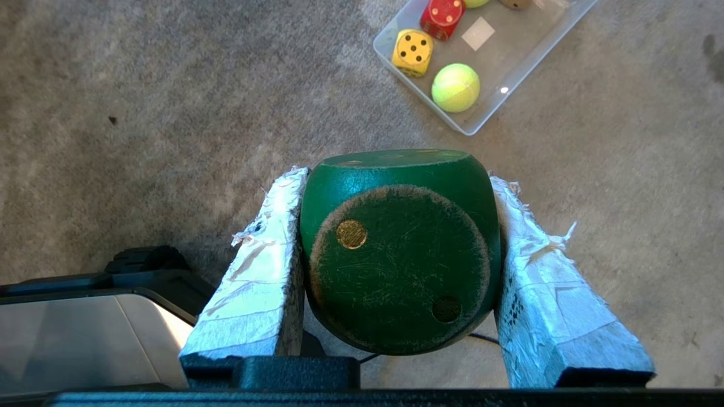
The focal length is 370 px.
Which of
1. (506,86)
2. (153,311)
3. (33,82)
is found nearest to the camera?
(153,311)

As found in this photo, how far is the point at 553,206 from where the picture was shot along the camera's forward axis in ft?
1.83

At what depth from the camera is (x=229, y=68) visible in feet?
1.79

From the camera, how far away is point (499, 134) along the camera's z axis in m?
0.55

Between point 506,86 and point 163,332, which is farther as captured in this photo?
point 506,86

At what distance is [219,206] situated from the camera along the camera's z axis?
1.871 ft

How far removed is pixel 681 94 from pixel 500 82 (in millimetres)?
275

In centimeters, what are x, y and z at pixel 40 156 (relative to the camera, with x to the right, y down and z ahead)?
(-51.3, -7.8, 57.0)

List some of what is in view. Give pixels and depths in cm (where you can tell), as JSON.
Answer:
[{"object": "small white square sticker", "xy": [478, 33], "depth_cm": 52.6}, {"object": "green die", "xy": [399, 249]}]

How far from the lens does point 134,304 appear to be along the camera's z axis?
0.33m

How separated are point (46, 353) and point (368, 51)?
0.52 m

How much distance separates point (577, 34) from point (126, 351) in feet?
2.27

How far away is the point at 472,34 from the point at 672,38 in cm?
29.6

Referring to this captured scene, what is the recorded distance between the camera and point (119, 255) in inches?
19.32

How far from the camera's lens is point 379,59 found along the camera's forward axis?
1.771 ft

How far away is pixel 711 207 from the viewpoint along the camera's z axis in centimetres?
55.3

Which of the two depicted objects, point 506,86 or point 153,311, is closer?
point 153,311

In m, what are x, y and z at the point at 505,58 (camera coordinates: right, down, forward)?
(0.210, -0.218, 0.531)
